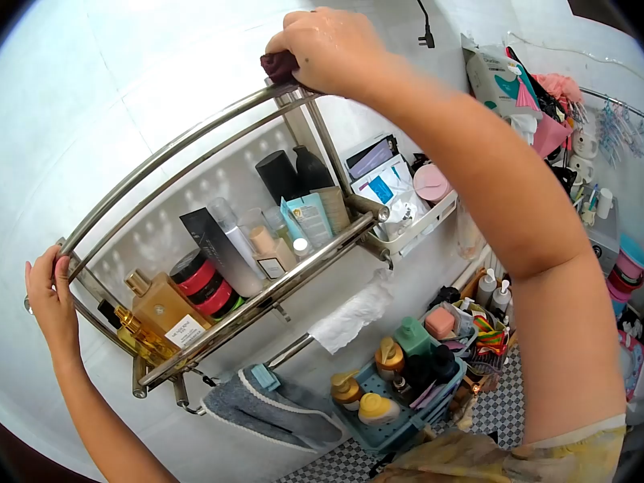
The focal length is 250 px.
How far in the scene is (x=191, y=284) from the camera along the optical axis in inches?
11.23

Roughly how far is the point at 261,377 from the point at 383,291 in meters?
0.251

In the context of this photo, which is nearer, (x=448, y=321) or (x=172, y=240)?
(x=172, y=240)

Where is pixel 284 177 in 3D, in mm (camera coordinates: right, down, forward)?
(-56, -96, 361)

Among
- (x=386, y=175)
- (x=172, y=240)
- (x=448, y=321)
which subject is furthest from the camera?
(x=448, y=321)

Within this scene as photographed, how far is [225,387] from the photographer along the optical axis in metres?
0.345

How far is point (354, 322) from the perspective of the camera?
16.41 inches

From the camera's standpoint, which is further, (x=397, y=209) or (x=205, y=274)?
(x=397, y=209)

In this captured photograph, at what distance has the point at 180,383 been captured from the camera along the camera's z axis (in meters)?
0.351

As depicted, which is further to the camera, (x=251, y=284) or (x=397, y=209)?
(x=397, y=209)

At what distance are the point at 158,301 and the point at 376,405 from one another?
1.582ft

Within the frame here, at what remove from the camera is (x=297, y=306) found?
571 mm

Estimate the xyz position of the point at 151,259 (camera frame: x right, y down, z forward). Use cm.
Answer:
(-28.1, 2.7, 33.9)

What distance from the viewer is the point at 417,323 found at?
0.510 metres

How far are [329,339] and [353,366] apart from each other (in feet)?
1.483

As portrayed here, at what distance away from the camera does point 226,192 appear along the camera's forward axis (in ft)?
1.210

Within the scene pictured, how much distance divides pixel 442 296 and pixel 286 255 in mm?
714

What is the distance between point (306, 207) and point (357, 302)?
0.609 ft

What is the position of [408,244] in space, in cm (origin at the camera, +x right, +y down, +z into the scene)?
(17.2, 0.6, 47.2)

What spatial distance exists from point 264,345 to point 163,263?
0.305 meters

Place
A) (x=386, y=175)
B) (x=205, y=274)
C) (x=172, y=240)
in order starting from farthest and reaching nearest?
1. (x=386, y=175)
2. (x=172, y=240)
3. (x=205, y=274)

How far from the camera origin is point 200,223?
0.858 feet

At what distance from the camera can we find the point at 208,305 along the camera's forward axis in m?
0.304
